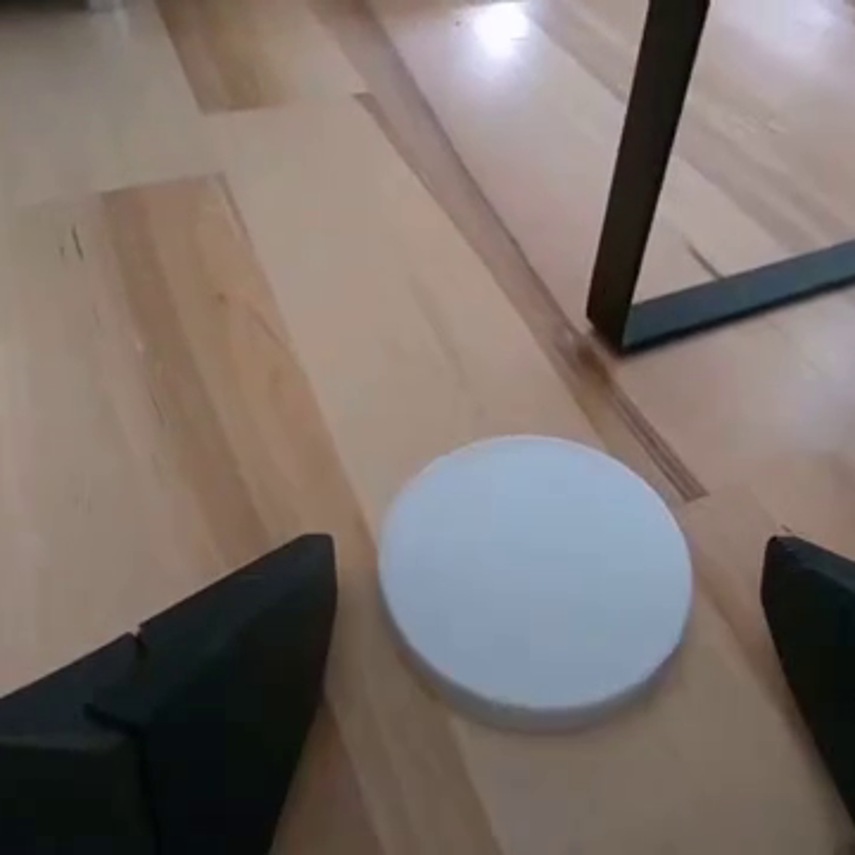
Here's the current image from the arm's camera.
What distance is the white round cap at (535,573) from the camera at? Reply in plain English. The camera sees the white round cap at (535,573) at a depth of 0.11 meters.
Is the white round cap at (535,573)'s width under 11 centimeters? Yes.
